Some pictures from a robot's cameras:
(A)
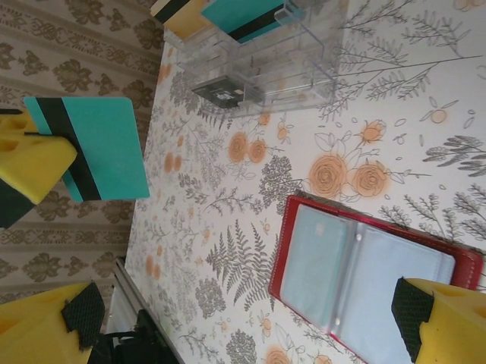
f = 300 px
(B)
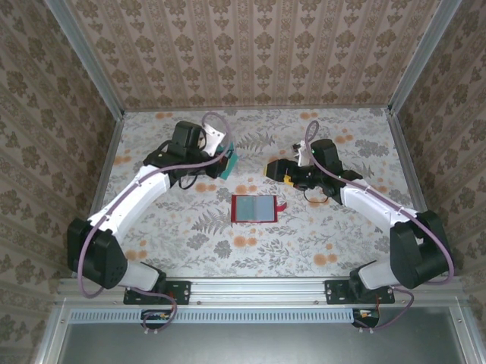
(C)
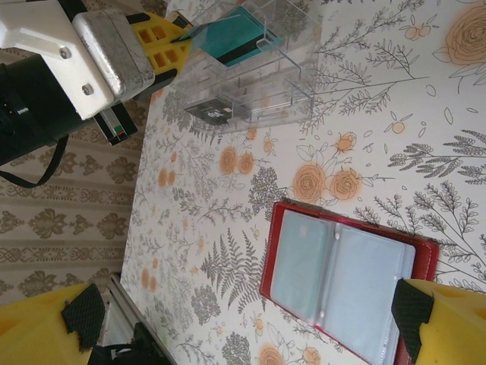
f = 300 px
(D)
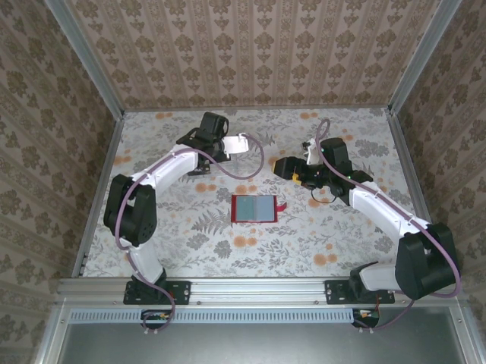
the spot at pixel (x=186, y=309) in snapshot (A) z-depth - 441 millimeters
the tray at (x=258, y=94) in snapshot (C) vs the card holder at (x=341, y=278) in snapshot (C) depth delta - 128 millimeters
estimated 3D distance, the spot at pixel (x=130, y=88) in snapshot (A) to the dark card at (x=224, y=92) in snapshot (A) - 425 millimeters
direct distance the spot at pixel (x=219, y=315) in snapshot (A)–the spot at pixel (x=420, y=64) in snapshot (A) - 342 millimeters
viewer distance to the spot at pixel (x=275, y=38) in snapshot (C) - 286 millimeters
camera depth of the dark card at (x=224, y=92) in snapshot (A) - 356 millimeters
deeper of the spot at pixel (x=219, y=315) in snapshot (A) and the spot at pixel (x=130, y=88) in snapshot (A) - the spot at pixel (x=130, y=88) in snapshot (A)
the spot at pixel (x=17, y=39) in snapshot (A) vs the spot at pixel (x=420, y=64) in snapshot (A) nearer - the spot at pixel (x=420, y=64) in snapshot (A)
